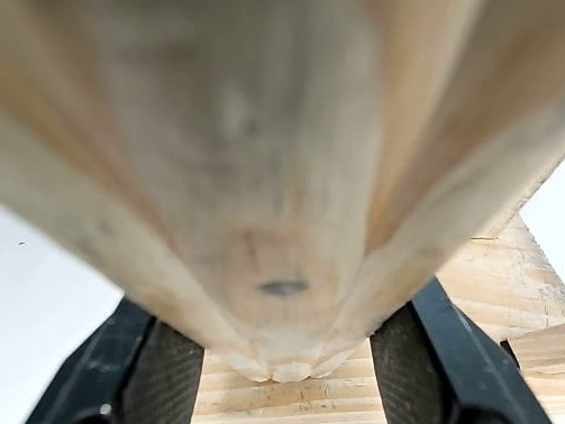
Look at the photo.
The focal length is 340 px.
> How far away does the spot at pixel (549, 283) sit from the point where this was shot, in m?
0.205 m
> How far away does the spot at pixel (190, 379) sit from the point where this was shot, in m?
0.072 m
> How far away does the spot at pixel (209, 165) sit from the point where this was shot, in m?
0.047 m
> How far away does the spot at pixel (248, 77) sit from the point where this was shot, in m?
0.041 m
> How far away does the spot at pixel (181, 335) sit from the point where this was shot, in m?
0.068 m
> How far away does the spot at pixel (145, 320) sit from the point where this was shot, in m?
0.062 m
